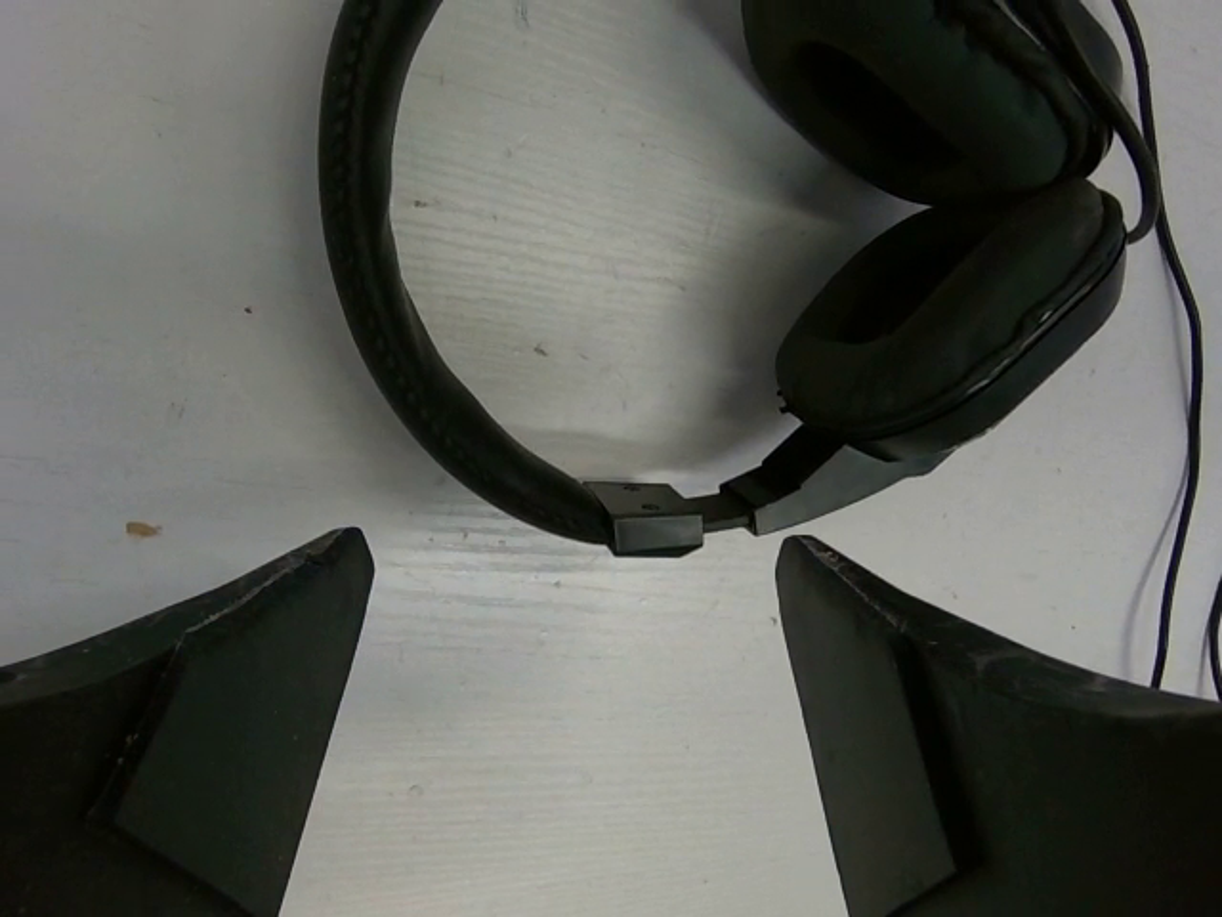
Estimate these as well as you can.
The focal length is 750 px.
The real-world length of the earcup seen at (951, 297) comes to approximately 8.1cm.
